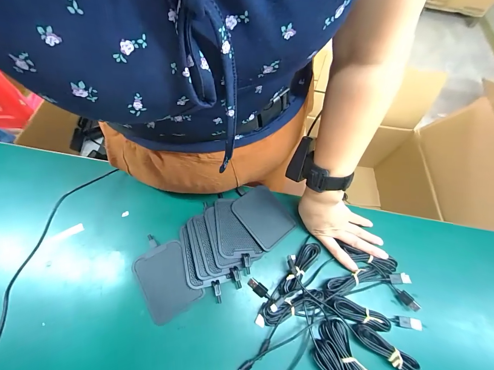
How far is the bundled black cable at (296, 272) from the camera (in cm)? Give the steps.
Opposite edges: (315, 242), (280, 294)
Real span ≈ 9.9 cm
Apparent span = √((315 − 280)² + (294 − 242)²) = 63 px
Focal length ≈ 250 px
Depth = focal length × real span ÷ apparent span = 250 × 9.9 ÷ 63 = 39.3 cm
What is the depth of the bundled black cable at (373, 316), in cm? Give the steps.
Opposite edges: (326, 302), (422, 330)
Real span ≈ 14.7 cm
Apparent span = √((422 − 326)² + (330 − 302)²) = 100 px
Depth = focal length × real span ÷ apparent span = 250 × 14.7 ÷ 100 = 36.8 cm
